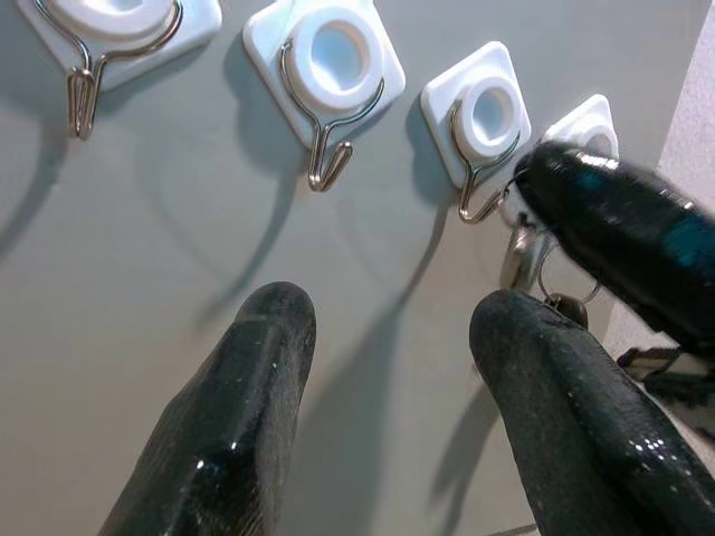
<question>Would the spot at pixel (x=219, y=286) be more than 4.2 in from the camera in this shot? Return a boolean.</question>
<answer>True</answer>
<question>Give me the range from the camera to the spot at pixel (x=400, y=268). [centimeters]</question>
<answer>The camera is 17.1 cm from the spot at pixel (x=400, y=268).</answer>
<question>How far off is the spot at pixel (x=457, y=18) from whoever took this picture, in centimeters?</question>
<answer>Its depth is about 15.5 cm.</answer>
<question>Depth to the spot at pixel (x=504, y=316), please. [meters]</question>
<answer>0.088 m or so.</answer>
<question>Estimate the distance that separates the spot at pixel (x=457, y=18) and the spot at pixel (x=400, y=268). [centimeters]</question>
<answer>Estimated: 8.9 cm.</answer>
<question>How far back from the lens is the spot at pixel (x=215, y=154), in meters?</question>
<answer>Somewhere near 0.130 m.</answer>
